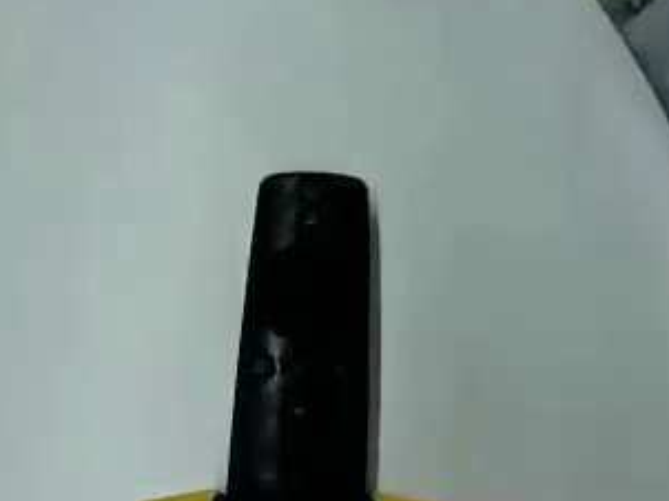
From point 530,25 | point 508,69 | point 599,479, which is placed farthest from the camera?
point 530,25

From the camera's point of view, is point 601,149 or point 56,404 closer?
point 56,404

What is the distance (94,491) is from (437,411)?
0.112 metres

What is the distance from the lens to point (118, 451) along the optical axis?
12.7 cm

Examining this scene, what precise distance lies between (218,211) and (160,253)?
1.03 inches

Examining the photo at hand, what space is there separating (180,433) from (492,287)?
0.115 meters

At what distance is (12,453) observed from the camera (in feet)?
0.398

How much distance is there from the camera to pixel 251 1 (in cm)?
23.3

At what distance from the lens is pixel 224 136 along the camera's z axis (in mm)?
185

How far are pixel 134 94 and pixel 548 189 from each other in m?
0.188

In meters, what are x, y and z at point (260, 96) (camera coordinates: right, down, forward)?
(-0.032, -0.068, 0.196)

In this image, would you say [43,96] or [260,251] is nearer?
[260,251]

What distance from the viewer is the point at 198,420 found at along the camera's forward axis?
0.134 m

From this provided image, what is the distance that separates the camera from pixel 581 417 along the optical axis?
13.8 cm

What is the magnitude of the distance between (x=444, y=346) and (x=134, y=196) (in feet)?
0.417

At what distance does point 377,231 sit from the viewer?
0.167 m

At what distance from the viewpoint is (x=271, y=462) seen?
0.382 feet

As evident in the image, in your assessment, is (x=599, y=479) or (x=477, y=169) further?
(x=477, y=169)

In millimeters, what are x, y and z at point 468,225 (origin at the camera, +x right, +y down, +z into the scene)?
(50, -10, 170)

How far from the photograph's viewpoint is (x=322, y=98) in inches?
7.73

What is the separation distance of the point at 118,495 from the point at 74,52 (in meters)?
0.222

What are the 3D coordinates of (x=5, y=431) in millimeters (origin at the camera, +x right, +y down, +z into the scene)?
(-114, 62, 125)

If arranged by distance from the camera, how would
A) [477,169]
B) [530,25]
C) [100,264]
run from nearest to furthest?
[100,264], [477,169], [530,25]
